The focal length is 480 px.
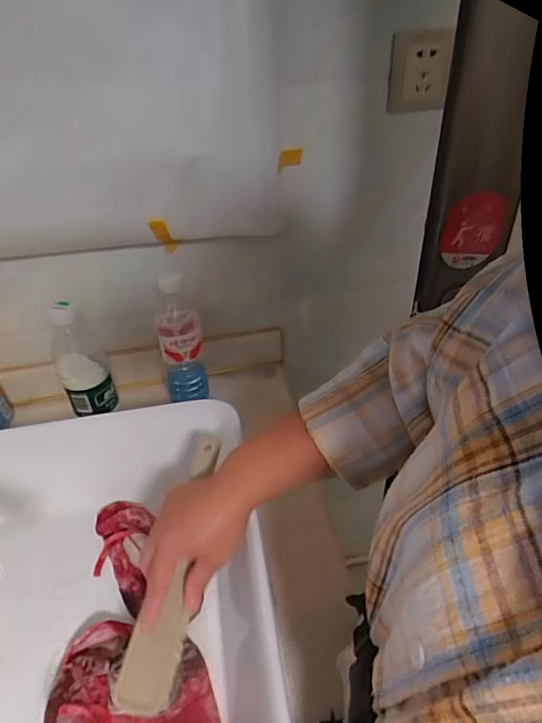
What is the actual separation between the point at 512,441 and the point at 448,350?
0.112 meters

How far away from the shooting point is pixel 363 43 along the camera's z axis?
22.55 inches

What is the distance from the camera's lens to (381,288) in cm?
82.7

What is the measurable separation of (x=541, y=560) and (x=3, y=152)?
646 mm

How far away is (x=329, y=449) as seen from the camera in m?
0.404

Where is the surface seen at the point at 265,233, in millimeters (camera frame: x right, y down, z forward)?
(-9, -189, 712)

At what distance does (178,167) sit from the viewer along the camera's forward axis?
2.047 ft

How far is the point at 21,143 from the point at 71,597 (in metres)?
0.527

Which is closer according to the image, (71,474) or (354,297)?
(71,474)

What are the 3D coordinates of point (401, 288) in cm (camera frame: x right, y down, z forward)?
(22.7, -12.7, 83.3)

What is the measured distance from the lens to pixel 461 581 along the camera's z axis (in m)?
0.210

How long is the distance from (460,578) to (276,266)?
0.610 m

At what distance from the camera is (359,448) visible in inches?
15.93

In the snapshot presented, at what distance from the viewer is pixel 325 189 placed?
70.6cm

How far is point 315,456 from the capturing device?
0.411 metres

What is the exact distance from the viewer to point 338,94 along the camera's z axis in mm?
611

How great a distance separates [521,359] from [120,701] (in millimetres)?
374

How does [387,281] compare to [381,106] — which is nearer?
[381,106]

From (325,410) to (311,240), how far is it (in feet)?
1.354

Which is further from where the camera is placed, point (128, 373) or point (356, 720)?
point (128, 373)

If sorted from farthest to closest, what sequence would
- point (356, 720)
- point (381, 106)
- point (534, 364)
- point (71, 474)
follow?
point (381, 106) → point (71, 474) → point (356, 720) → point (534, 364)

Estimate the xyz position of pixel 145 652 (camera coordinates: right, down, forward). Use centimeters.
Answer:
(-10.1, 23.6, 38.9)

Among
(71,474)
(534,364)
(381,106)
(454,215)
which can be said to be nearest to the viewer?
(534,364)
